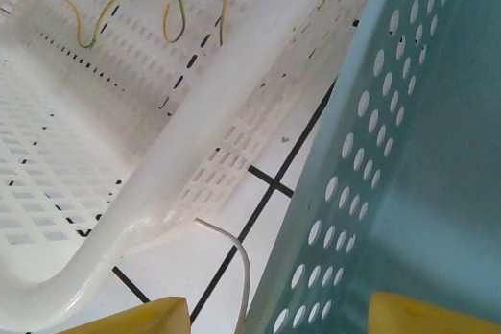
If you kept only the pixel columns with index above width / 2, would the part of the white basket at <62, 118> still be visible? no
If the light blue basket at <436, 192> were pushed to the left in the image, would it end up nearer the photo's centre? yes
